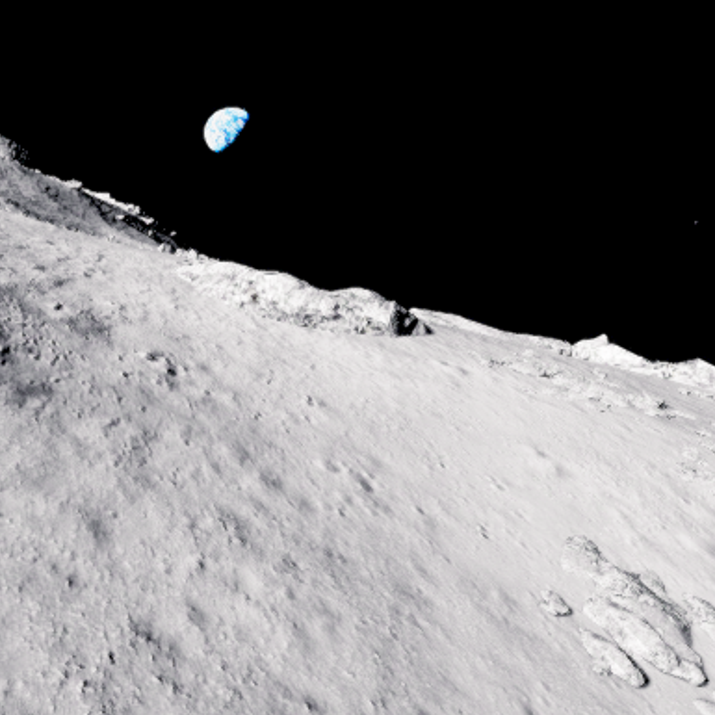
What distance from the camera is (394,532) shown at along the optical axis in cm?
1561

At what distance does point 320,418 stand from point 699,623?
11515mm

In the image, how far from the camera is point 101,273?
30.5 meters

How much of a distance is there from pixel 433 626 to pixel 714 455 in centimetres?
1930

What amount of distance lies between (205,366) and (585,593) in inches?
538

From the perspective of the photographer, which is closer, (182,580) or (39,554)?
(39,554)

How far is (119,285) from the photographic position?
29.3 meters

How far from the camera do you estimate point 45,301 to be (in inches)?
841

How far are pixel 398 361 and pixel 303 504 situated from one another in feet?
50.8

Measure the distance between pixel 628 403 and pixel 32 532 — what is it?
27225mm

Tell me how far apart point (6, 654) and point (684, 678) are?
13234 millimetres

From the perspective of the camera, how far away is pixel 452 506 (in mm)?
18096

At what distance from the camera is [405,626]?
40.7 feet

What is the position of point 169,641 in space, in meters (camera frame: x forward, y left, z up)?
(9.46, 2.93, -4.30)

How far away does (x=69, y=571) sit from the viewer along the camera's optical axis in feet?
32.0

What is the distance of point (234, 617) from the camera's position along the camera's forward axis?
1061 cm

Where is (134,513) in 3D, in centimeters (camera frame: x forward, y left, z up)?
(1194, 449, -306)

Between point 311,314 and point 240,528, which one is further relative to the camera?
point 311,314

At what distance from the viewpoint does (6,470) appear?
1125cm

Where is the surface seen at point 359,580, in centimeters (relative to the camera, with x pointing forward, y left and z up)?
(1321, 4, -461)

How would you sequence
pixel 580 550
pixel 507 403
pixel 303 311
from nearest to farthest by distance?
pixel 580 550 < pixel 507 403 < pixel 303 311

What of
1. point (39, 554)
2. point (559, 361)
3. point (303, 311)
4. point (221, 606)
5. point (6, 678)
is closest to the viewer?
point (6, 678)

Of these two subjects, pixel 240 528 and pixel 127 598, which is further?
pixel 240 528
